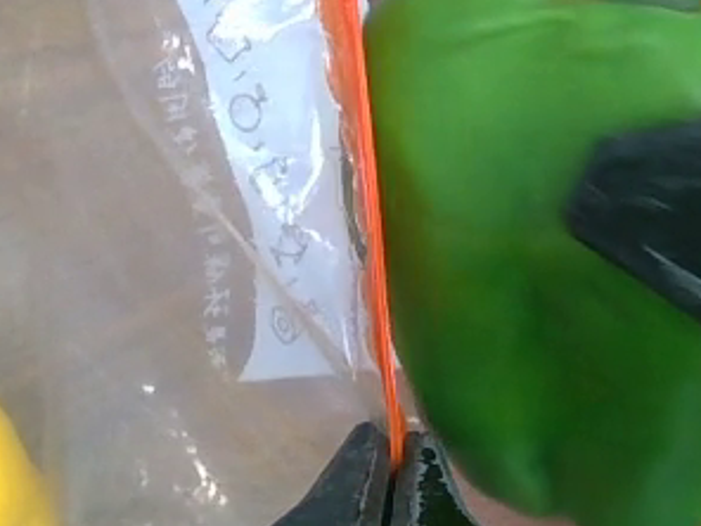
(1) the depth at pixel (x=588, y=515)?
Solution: 5.2 in
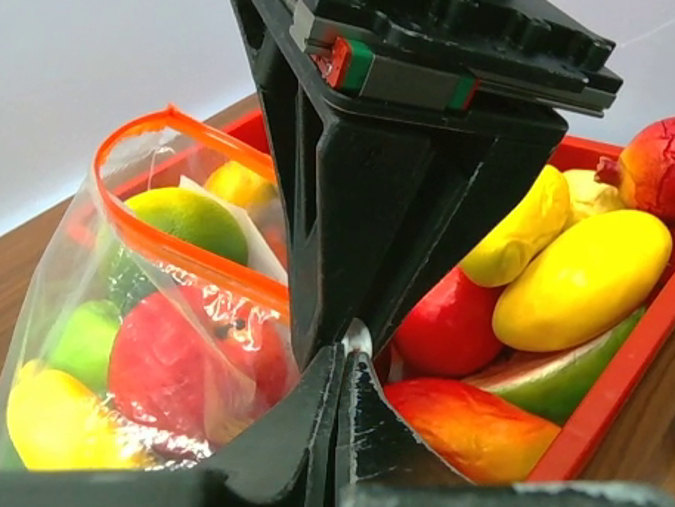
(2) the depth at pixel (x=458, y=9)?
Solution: 4.3 in
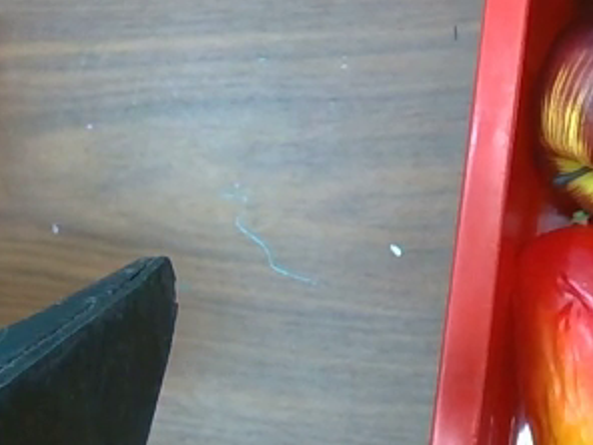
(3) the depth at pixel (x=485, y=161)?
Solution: 8.8 in
